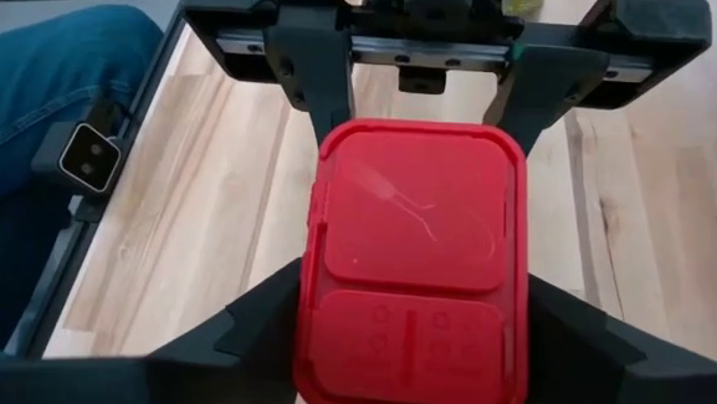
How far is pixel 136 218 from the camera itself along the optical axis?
1.069 feet

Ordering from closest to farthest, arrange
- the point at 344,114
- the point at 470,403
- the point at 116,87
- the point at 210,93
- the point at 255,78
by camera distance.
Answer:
the point at 470,403 → the point at 344,114 → the point at 255,78 → the point at 210,93 → the point at 116,87

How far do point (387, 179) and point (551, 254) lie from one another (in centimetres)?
21.1

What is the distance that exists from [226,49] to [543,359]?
15.9 cm

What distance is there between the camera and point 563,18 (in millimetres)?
350

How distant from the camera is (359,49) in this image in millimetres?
156

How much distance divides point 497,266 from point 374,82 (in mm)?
293

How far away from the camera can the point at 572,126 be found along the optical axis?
300 mm

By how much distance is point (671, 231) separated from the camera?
9.97 inches

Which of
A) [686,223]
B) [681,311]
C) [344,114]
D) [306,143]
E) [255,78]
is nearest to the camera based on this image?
[344,114]

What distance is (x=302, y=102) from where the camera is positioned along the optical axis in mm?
176

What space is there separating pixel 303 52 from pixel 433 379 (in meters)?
0.111

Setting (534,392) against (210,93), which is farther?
(210,93)

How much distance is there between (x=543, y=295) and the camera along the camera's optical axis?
0.273 ft

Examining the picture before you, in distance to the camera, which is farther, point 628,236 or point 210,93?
point 210,93

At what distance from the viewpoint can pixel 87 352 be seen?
0.919 ft

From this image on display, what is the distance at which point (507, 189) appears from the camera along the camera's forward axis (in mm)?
88

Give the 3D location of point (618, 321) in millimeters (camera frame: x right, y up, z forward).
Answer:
(47, -22, 71)

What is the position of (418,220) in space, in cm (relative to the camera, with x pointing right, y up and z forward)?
(1.3, -0.4, 8.6)

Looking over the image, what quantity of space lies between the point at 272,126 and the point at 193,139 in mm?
72

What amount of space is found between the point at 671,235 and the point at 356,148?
25.9 cm

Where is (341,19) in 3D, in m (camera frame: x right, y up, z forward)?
(-0.006, 0.066, 0.145)

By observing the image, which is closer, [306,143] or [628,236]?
[628,236]
